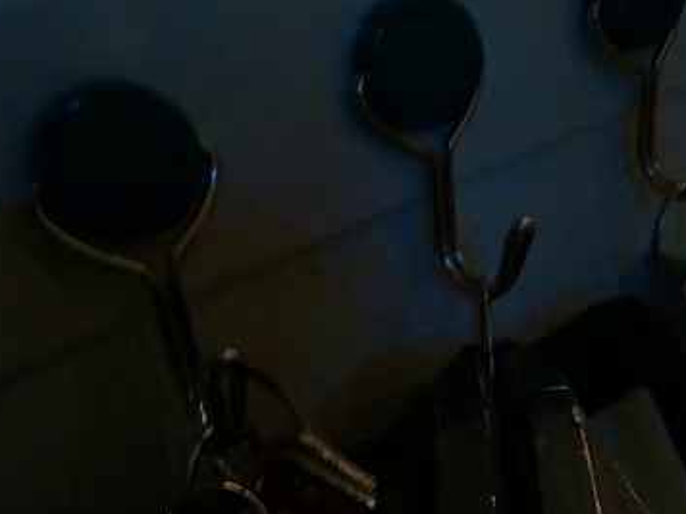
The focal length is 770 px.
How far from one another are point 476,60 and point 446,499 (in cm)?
5.9

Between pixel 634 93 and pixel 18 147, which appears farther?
pixel 634 93

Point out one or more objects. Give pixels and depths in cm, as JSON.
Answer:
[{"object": "keys", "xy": [251, 459], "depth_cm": 9.8}, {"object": "hook", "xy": [430, 102], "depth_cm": 10.4}]

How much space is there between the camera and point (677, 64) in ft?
0.414

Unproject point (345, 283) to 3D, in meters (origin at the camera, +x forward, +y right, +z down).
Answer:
(0.107, 0.001, 0.004)

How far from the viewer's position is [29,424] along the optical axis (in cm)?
9.4

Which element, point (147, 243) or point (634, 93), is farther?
point (634, 93)

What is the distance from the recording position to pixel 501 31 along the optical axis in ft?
0.360

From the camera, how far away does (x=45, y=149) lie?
3.39 inches

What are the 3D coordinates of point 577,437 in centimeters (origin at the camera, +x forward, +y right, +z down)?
(8.2, 2.6, 2.0)

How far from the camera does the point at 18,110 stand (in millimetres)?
86

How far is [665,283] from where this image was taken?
0.134m

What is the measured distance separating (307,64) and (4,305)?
0.148ft

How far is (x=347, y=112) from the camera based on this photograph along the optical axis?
0.335 ft

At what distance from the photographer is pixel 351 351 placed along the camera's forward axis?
110mm

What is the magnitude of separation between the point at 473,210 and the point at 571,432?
4.2cm

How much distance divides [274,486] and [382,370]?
0.025m
